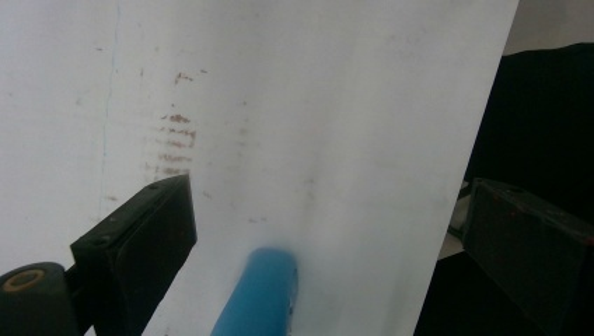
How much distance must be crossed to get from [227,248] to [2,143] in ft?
0.672

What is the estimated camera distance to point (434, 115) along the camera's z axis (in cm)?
23.0

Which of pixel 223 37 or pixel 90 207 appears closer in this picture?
pixel 223 37

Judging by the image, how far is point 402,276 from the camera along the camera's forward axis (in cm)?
24.6

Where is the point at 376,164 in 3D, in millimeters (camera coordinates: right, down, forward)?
(61, -3, 237)

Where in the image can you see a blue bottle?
(259, 294)

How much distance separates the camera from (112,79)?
9.31 inches

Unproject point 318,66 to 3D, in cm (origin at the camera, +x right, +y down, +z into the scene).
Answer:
(1.6, -7.7, 22.9)

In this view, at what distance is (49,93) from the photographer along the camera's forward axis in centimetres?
23.9

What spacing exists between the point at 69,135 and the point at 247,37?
165mm

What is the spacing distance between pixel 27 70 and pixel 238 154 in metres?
0.177

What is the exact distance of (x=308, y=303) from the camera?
25.4cm

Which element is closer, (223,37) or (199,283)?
(223,37)

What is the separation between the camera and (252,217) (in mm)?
248

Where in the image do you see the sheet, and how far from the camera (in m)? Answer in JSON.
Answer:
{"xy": [315, 105], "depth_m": 0.234}

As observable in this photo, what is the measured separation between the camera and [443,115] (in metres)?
0.229

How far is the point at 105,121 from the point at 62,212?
0.091 metres

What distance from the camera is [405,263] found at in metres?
0.244
